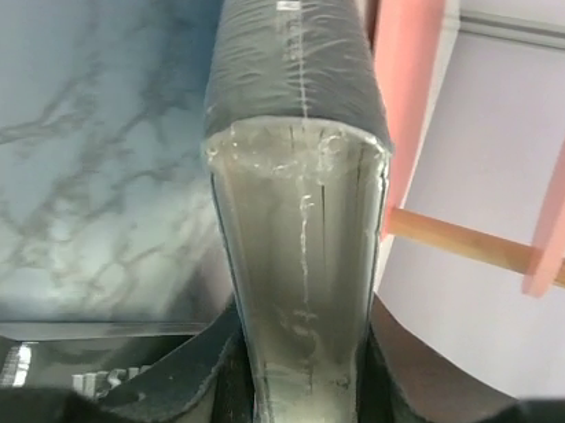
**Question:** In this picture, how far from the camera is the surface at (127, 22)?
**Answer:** about 0.189 m

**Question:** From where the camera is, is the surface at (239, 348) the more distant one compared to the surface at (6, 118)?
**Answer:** no

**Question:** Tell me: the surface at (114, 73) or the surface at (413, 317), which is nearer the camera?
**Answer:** the surface at (114, 73)

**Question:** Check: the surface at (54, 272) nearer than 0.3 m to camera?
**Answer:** yes

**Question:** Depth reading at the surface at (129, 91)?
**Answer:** about 0.199 m

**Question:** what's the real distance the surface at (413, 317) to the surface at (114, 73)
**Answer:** about 0.744 m

